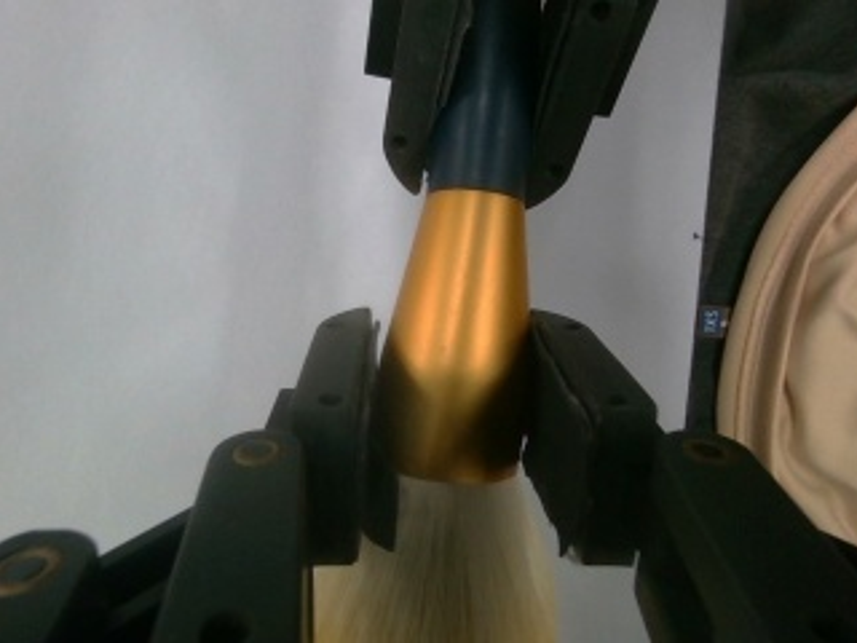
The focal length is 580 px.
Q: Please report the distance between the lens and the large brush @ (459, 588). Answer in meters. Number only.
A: 0.075
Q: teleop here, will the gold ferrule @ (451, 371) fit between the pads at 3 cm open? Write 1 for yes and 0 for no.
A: 1
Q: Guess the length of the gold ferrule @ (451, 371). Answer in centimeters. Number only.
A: 4.0
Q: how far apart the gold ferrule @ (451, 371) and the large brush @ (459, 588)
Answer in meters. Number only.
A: 0.028
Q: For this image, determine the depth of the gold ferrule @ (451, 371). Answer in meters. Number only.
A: 0.080
